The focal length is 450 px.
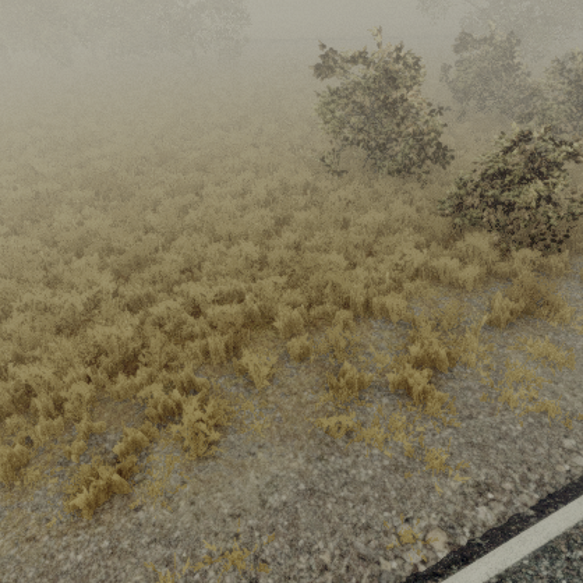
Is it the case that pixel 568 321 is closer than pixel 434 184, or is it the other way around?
pixel 568 321

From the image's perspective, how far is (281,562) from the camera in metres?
4.46

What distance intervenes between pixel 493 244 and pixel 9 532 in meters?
8.74

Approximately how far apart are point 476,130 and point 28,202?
15.2 meters

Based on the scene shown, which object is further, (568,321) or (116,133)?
(116,133)

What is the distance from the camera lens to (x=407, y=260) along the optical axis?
8.52m

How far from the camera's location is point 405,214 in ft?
34.0

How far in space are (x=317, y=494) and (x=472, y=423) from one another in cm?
217

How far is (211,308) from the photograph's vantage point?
7.17m

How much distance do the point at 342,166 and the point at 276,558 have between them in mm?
11210

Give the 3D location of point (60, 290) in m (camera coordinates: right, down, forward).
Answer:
(-3.95, -0.05, 7.70)

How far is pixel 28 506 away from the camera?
4.90m

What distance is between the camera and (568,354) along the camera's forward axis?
22.0 ft

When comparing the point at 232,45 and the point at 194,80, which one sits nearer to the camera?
the point at 194,80

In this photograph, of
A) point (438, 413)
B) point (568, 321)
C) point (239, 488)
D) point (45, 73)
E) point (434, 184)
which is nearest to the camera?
point (239, 488)

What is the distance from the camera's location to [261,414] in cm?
580

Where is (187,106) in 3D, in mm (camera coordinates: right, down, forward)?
(-4848, -8695, 20097)

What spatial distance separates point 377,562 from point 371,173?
10.2 m

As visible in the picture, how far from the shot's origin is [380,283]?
334 inches

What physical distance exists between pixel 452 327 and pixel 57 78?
2789cm

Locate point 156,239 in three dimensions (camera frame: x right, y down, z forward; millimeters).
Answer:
(-2880, -1161, 9512)

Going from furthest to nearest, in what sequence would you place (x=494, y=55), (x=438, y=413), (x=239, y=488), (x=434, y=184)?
(x=494, y=55)
(x=434, y=184)
(x=438, y=413)
(x=239, y=488)

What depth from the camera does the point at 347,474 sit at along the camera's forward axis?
5.18 meters
